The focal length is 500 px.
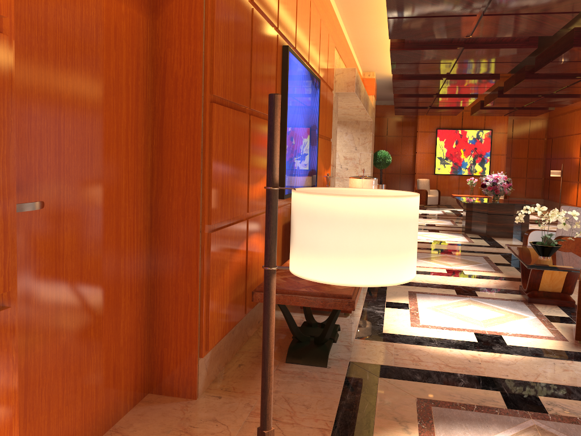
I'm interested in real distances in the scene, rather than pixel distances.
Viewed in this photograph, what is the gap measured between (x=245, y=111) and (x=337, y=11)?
5.78 meters

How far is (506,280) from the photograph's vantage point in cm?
667

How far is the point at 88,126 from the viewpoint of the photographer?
2.46m

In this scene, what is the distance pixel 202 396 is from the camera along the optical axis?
3.18 m

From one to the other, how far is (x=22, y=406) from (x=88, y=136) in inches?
48.6

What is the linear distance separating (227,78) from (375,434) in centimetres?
233

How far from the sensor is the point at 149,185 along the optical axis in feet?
10.1

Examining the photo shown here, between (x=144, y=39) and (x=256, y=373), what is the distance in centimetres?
233

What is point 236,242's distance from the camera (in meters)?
3.62

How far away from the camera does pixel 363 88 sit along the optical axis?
10897 millimetres

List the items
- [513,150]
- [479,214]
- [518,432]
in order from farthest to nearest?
[513,150]
[479,214]
[518,432]

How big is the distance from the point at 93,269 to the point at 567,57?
8.14 m

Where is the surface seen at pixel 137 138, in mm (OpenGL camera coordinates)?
(-891, 343, -2918)

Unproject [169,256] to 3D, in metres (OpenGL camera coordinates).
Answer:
(-0.75, -0.36, -3.11)

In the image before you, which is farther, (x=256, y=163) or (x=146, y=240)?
(x=256, y=163)

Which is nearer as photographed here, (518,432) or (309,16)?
(518,432)

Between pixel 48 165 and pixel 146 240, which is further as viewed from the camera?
pixel 146 240

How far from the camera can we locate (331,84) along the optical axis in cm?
815

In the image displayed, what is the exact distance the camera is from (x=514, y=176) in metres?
20.6

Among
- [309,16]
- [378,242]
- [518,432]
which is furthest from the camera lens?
[309,16]

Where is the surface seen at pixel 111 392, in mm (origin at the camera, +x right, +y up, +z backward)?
(-986, -1068, -2769)

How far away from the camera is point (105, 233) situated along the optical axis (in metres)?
2.64

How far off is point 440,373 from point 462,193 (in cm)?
1634
